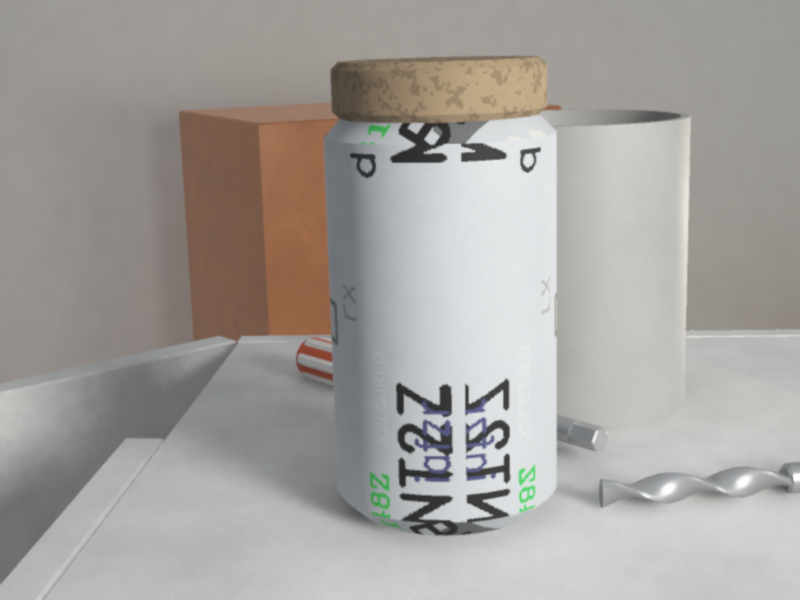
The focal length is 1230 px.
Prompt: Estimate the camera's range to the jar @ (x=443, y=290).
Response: 31.1 centimetres

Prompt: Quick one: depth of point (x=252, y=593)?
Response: 30.0 centimetres

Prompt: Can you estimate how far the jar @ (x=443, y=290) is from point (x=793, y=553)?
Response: 11.3 centimetres

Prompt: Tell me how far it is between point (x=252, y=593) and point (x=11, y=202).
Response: 284.2 centimetres

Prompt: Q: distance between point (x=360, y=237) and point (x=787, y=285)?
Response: 339.9 centimetres

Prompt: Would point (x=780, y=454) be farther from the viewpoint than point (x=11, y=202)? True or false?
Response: false

